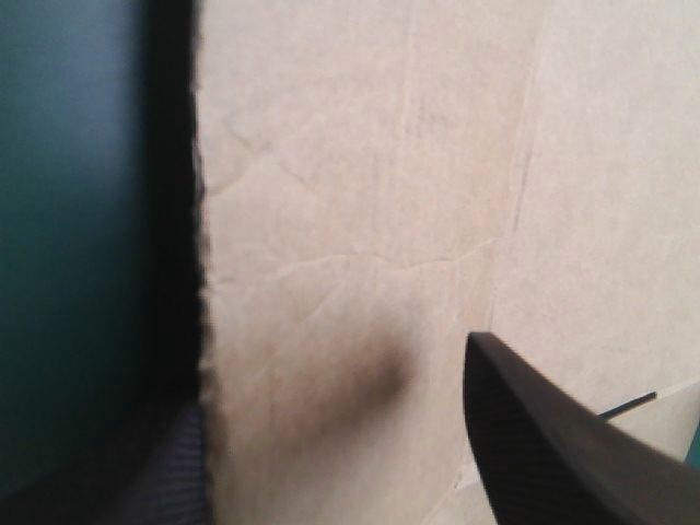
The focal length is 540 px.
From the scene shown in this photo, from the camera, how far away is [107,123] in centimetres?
8.8

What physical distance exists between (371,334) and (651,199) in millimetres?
128

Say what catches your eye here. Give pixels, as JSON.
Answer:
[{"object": "board", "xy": [362, 197]}]

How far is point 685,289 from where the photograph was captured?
0.230m

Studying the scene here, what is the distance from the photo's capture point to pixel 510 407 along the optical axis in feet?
0.301

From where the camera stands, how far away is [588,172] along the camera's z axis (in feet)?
0.562

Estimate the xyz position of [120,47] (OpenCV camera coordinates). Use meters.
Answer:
(-0.035, -0.030, 0.086)

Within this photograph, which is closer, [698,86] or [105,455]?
[105,455]

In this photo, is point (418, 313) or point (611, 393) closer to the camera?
point (418, 313)

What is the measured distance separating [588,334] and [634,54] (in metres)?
0.099

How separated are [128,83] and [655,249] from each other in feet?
0.646

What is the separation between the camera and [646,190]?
0.192 m

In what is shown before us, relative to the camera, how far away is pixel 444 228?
138mm

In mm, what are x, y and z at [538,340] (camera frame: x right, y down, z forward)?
(66, 36, 185)

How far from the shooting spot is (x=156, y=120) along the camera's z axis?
9.1cm

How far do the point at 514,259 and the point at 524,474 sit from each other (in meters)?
0.086

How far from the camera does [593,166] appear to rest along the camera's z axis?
0.563 feet

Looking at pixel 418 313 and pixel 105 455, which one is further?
pixel 418 313
